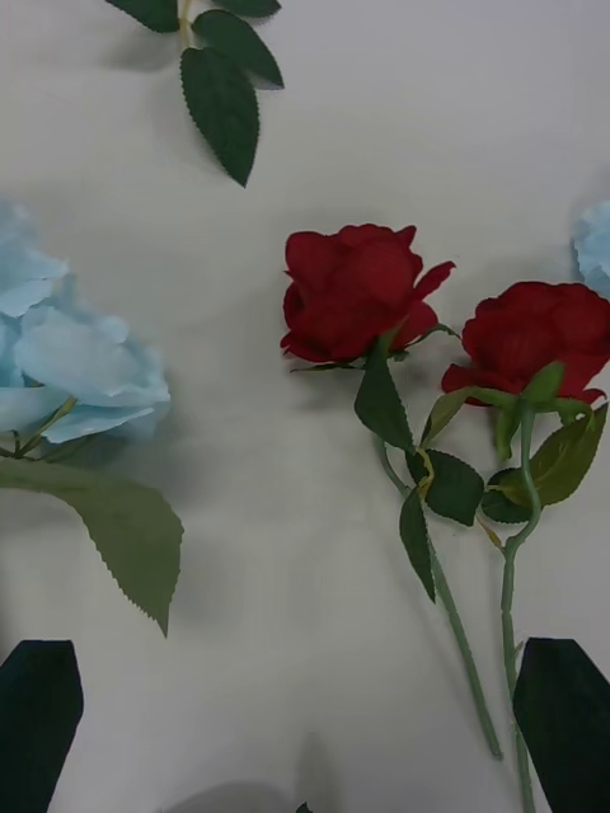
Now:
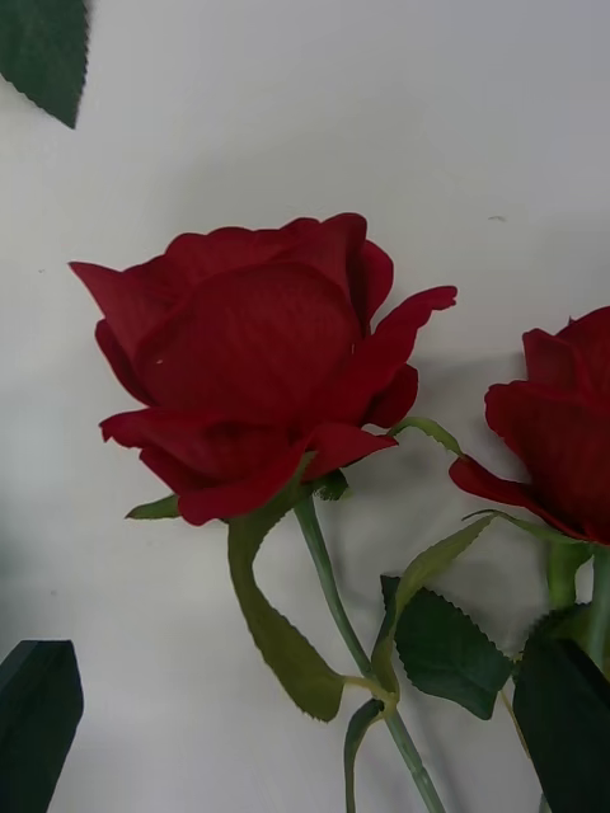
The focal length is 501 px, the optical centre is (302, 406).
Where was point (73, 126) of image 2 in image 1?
[244, 186]
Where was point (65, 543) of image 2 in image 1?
[218, 418]
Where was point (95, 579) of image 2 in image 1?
[235, 443]
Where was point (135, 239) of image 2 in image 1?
[272, 245]
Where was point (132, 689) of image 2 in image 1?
[253, 519]
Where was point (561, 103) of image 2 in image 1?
[482, 202]
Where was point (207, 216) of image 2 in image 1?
hidden
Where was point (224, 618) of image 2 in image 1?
[313, 470]
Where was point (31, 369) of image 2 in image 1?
[208, 310]
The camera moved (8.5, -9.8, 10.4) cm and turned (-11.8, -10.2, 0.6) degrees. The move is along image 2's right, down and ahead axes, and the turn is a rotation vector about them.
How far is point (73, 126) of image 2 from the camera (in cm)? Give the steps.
Same point in image 1: (244, 186)
Lens distortion: small
With the camera's turn undone = (244, 186) rotated by (11.8, 10.2, -0.6) degrees = (329, 50)
Shift in x = 329 - 73 = 256 px
Pixels from centre = 329 - 302 = 27 px
Depth = (focal length * move right - pixels from centre * move ahead) / shift = (501 * 8.5 - 27 * 10.4) / 256 = (4258.5 - 280.8) / 256 = 3977.7 / 256 = 15.5 cm
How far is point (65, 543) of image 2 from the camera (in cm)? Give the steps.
Same point in image 1: (218, 418)
Lens distortion: small
With the camera's turn undone = (218, 418) rotated by (11.8, 10.2, -0.6) degrees = (307, 315)
Shift in x = 307 - 65 = 242 px
Pixels from centre = 307 - 302 = 5 px
Depth = (focal length * move right - pixels from centre * move ahead) / shift = (501 * 8.5 - 5 * 10.4) / 242 = (4258.5 - 52) / 242 = 4206.5 / 242 = 17.4 cm
